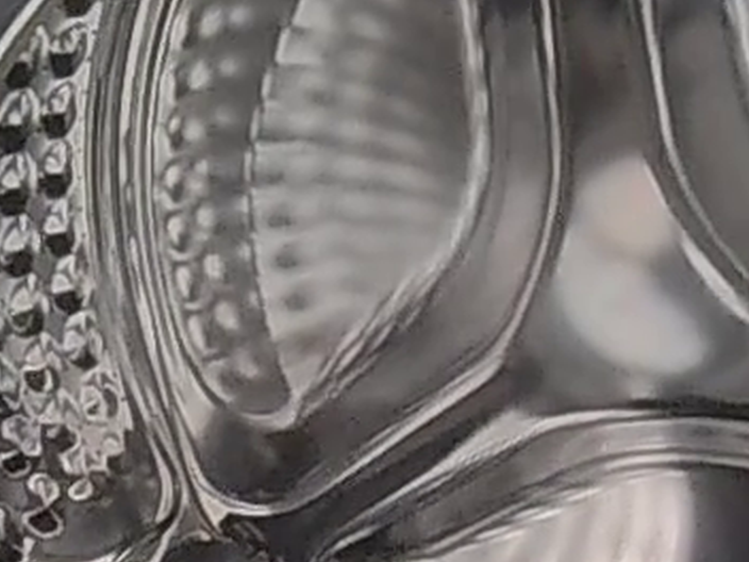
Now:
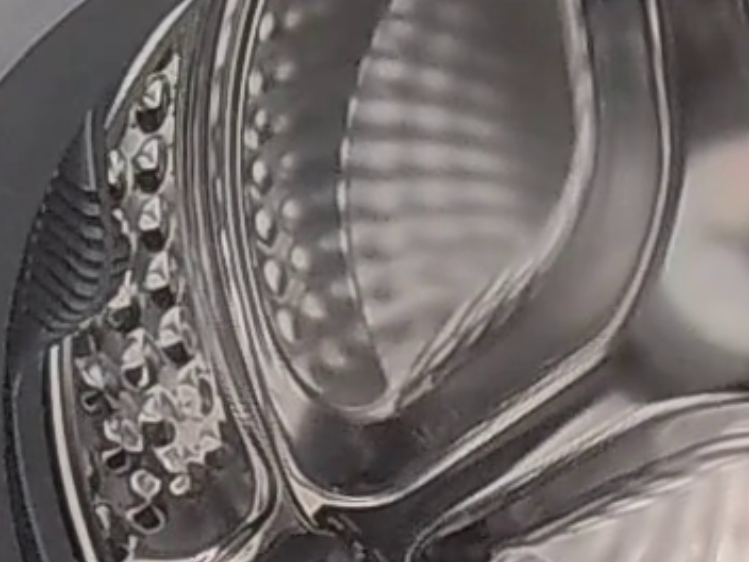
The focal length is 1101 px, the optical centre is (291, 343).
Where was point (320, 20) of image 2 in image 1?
[238, 28]
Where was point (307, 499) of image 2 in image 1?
[212, 506]
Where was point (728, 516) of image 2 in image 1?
[633, 533]
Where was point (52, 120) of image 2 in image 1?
out of view
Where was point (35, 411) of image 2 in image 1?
out of view
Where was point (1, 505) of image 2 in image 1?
out of view
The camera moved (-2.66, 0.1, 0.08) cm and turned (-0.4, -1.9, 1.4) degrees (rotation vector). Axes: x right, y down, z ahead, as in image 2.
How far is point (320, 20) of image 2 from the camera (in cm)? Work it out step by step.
Same point in image 1: (238, 28)
Lens distortion: too large to triangulate
Estimated depth: about 46.3 cm
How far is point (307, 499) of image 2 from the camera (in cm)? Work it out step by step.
Same point in image 1: (212, 506)
Lens distortion: small
Without the rotation = (212, 506) rotated by (0.4, 1.9, -1.4) degrees = (253, 499)
Shift in x = 253 - 307 = -54 px
Pixels from centre = 253 - 291 = -38 px
Depth = (focal length * move right - pixels from centre * move ahead) / shift = (1101 * (-2.66) - (-38) * 0.08) / (-54) = (-2928.66 - (-3.04)) / (-54) = -2925.62 / (-54) = 54.2 cm
